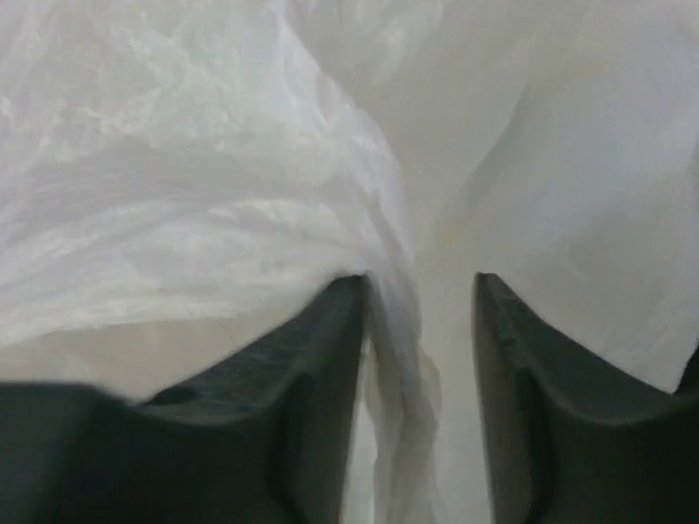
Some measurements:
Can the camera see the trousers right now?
Nope
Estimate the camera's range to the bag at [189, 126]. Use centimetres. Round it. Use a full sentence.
Relative to the camera, the bag at [189, 126] sits at a depth of 32 centimeters.
